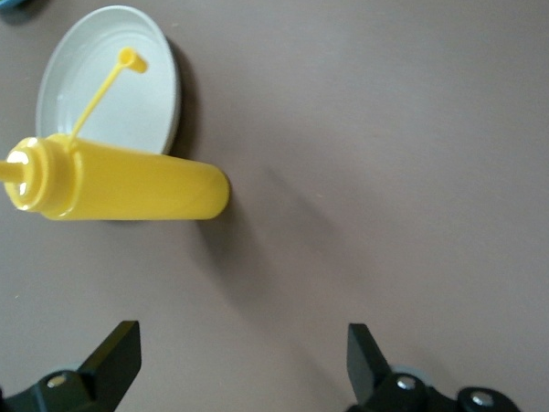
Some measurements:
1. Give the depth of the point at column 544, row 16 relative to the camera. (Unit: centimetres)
20.3 centimetres.
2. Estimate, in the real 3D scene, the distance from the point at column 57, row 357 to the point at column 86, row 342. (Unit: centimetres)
5.7 centimetres.
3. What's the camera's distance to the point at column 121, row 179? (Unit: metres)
0.199 metres.
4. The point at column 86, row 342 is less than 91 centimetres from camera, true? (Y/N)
Y.
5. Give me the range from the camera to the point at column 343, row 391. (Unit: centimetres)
24.9 centimetres.
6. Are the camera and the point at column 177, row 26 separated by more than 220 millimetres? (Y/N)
Y.
